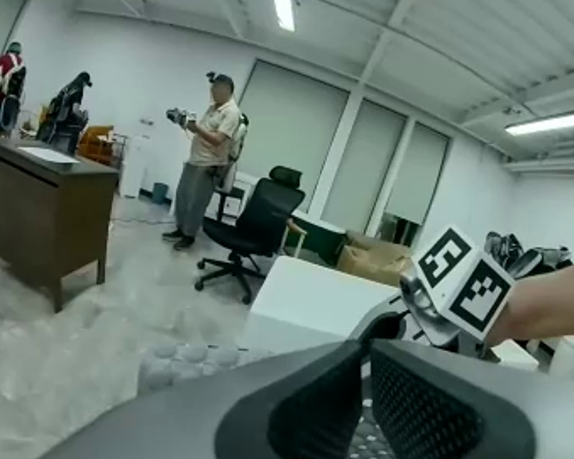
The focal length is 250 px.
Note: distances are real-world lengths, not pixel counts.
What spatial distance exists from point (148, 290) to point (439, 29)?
11.033ft

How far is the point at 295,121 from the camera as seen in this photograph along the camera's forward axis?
384.2 cm

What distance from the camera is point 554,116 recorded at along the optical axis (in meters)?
1.531

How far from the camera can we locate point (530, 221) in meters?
2.877

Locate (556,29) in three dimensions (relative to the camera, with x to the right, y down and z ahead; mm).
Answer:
(1934, -1606, 918)

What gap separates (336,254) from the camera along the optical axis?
11.280 feet

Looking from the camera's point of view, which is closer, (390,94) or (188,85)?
(390,94)

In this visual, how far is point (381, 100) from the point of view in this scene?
357.3cm

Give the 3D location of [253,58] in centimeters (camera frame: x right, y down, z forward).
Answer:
(-65.9, -264.4, 367.0)

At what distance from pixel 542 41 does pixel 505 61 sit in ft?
1.721

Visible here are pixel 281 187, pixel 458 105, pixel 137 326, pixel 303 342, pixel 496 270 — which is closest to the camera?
pixel 496 270

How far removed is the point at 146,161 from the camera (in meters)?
3.794

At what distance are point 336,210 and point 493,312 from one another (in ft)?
12.622

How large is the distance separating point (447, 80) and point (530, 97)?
1.149 m

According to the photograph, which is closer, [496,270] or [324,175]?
[496,270]

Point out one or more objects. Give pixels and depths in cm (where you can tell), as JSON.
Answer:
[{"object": "tub", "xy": [305, 297], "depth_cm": 116.3}, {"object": "office chair", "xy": [248, 236]}, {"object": "brown desk", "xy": [46, 214]}, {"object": "mat", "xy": [190, 366]}]

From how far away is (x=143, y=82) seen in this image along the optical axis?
381.7 centimetres

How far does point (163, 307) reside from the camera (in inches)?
66.07
